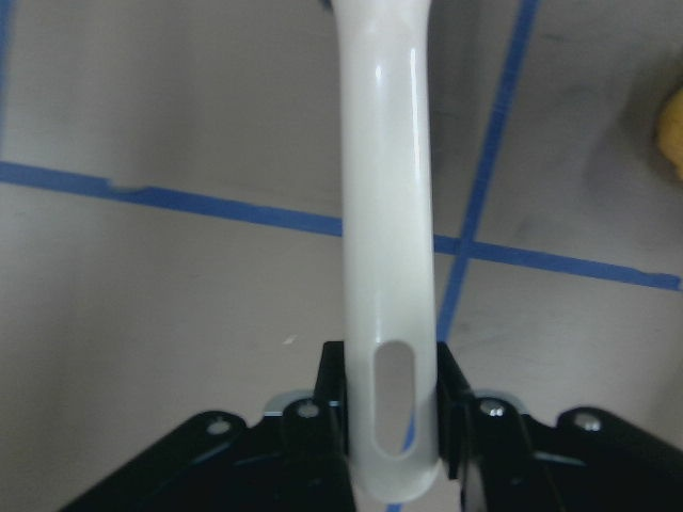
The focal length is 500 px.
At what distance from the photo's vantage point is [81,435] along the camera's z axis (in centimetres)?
26.9

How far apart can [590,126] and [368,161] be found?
0.660 feet

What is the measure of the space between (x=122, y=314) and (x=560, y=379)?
265 mm

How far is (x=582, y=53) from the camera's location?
0.273 meters

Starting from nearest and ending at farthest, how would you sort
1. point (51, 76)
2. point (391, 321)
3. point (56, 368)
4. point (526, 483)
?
point (526, 483)
point (391, 321)
point (51, 76)
point (56, 368)

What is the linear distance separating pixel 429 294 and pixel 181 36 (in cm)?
17.9

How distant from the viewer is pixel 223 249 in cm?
26.1

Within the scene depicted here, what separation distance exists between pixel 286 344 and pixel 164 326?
0.215ft

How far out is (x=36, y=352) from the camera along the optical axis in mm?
255

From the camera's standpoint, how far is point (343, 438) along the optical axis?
140 millimetres

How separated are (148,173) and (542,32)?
0.218 metres

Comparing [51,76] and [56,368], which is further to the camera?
[56,368]

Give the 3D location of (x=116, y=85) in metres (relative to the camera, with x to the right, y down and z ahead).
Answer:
(-0.110, -0.080, 0.234)

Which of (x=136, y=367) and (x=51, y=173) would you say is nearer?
(x=51, y=173)

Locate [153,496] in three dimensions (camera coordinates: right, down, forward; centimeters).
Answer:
(-3.5, 4.2, 8.7)

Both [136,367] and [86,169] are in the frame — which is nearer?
[86,169]

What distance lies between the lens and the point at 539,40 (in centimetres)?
26.7

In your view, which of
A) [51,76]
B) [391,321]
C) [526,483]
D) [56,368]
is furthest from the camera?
[56,368]

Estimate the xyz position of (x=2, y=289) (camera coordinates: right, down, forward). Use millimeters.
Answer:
(-171, 17, 245)

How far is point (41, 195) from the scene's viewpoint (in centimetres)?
23.9

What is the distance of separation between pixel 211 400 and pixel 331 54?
0.643ft

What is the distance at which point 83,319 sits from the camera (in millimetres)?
256

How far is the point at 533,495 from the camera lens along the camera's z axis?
8.4 centimetres
